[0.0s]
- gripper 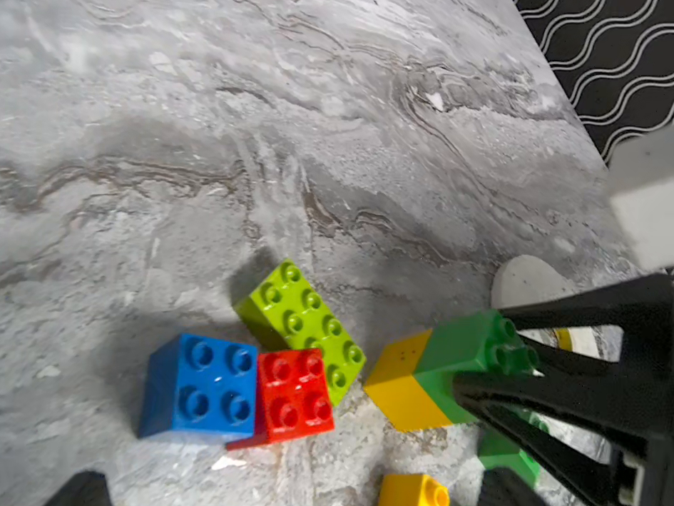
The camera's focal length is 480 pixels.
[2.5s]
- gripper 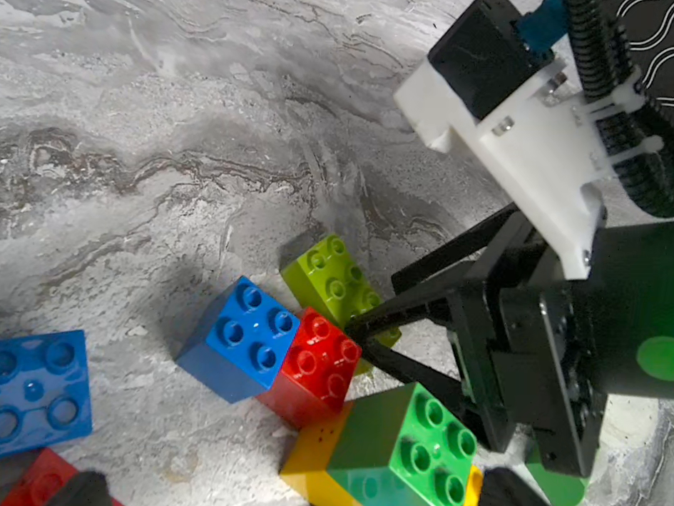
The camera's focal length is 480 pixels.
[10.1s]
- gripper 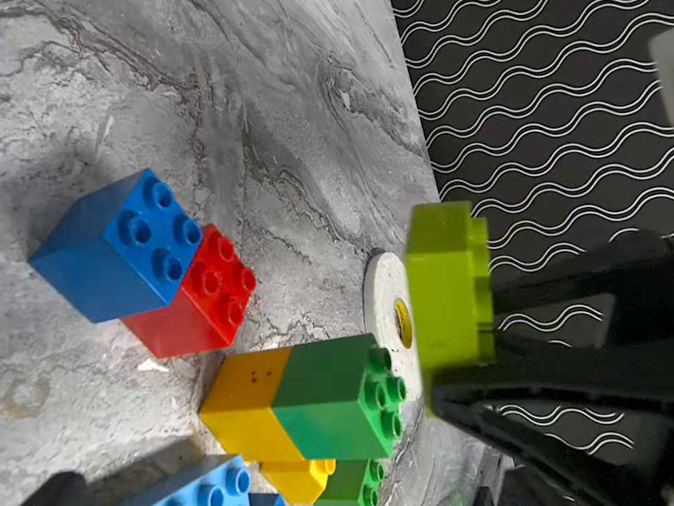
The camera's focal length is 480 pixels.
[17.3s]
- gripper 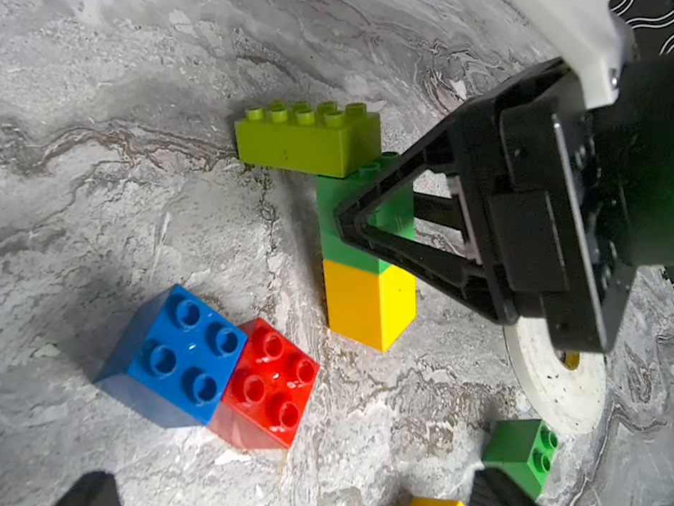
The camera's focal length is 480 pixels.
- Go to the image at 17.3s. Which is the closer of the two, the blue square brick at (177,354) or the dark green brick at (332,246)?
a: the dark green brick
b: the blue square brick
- b
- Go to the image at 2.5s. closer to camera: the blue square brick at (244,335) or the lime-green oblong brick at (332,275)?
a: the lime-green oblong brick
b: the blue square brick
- b
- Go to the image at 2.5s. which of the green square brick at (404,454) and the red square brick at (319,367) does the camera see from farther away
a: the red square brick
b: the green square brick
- a
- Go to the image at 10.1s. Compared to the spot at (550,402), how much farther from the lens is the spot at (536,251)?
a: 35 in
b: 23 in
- b
